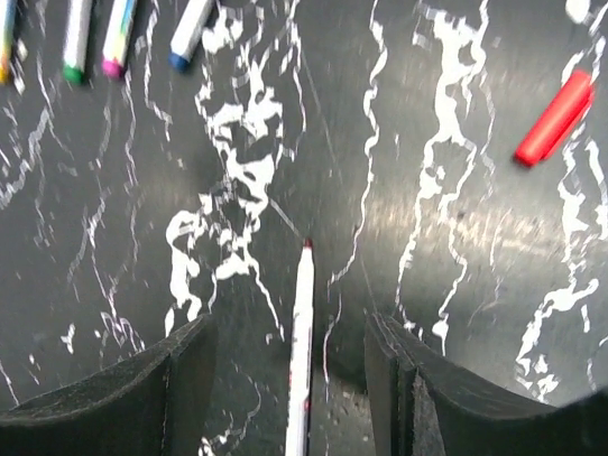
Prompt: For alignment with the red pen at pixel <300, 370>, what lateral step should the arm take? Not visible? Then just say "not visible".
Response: Right: 1 millimetre.

